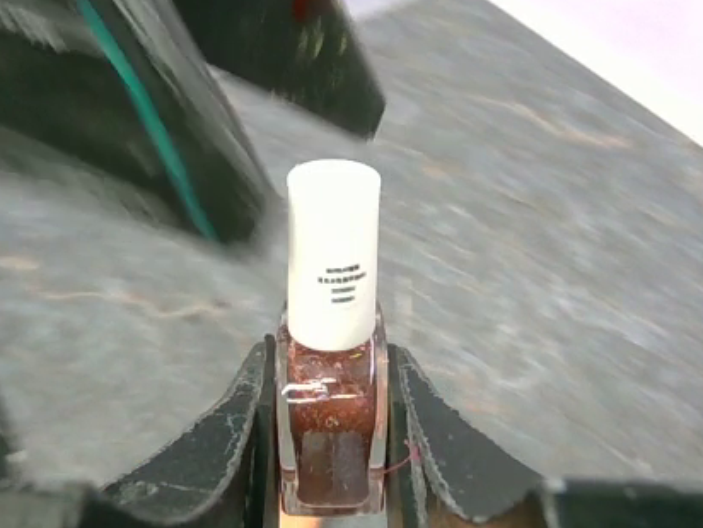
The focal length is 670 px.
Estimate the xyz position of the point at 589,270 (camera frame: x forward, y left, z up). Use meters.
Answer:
(0.599, -0.213, -0.006)

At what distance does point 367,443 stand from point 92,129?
6.9cm

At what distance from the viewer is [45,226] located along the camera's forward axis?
24.18 inches

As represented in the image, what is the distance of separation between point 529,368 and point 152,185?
0.474 metres

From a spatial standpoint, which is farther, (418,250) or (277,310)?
(418,250)

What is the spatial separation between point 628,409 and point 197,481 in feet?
1.647

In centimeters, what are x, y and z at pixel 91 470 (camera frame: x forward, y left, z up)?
(47.4, 18.7, -14.8)

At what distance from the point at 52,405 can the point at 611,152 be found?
0.582 metres

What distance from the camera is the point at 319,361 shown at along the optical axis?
118 mm

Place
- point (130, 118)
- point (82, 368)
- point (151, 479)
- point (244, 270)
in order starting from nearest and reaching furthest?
1. point (151, 479)
2. point (130, 118)
3. point (82, 368)
4. point (244, 270)

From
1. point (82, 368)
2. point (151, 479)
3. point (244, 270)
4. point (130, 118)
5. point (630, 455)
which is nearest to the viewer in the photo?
point (151, 479)

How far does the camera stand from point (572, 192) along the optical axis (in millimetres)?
661

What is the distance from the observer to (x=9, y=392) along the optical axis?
1.671 ft

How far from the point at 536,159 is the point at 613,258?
0.453 ft

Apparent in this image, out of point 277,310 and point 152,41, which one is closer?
point 152,41

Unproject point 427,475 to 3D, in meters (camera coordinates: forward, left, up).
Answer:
(0.083, -0.009, -0.026)

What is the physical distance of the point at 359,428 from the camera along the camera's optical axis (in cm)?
11.6

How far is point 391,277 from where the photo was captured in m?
0.588

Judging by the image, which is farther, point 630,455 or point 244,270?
point 244,270

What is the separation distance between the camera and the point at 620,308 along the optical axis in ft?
1.886

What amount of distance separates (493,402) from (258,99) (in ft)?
1.376

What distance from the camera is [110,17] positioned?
3.74 inches

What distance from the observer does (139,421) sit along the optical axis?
1.635 ft
